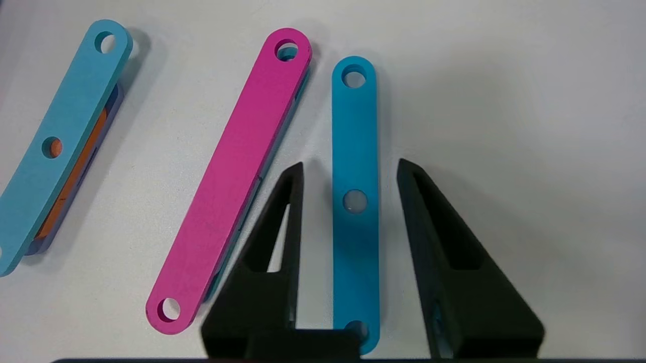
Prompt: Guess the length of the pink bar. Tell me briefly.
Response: 13.0 cm or so.

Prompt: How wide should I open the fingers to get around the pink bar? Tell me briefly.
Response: Best guess: 2.1 cm.

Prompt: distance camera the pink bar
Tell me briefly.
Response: Approximately 12.9 cm.

